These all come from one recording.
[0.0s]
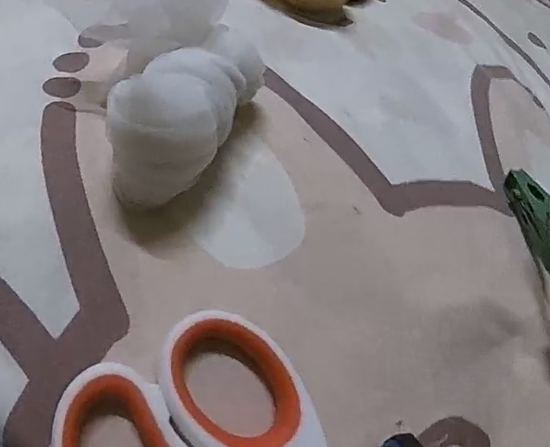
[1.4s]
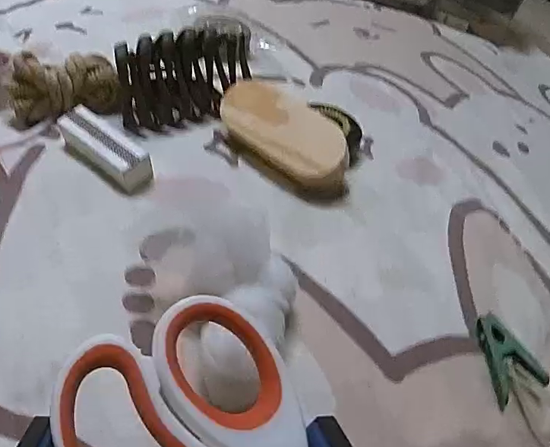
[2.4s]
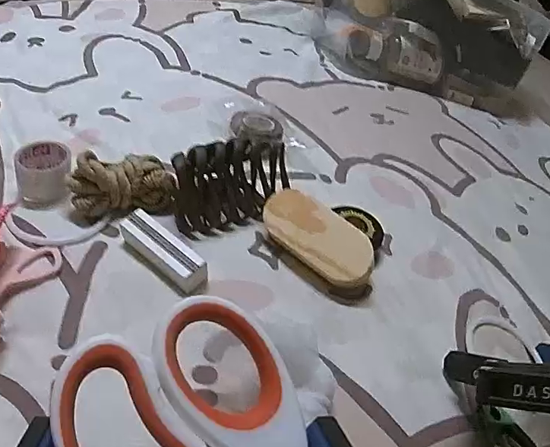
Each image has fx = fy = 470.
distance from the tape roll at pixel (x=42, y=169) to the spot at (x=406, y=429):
30.1cm
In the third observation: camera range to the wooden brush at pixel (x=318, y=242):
32.0cm
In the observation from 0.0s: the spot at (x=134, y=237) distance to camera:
12.4cm
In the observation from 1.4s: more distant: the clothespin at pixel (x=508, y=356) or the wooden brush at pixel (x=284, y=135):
the wooden brush
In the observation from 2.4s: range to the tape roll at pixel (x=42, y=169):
31.2cm
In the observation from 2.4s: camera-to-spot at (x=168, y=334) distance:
11.3cm
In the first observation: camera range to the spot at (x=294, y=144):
16.3cm
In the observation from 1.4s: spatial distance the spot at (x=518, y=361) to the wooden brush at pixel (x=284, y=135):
18.2cm
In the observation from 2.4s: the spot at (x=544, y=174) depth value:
60.1cm
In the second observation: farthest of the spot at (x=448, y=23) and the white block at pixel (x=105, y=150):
the spot at (x=448, y=23)
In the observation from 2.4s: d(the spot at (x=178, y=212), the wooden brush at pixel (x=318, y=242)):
10.1cm
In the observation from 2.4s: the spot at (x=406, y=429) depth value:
24.8cm
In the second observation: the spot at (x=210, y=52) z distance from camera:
29.3cm
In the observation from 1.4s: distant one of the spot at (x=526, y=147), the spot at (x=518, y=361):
the spot at (x=526, y=147)
